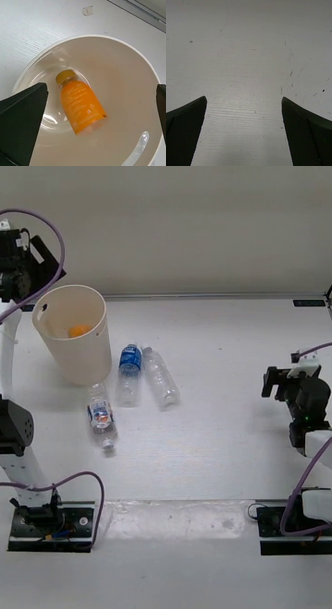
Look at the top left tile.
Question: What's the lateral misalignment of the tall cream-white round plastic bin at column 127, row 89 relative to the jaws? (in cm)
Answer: Estimate: 4 cm right.

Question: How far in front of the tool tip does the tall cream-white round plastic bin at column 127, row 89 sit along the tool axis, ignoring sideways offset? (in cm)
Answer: 9 cm ahead.

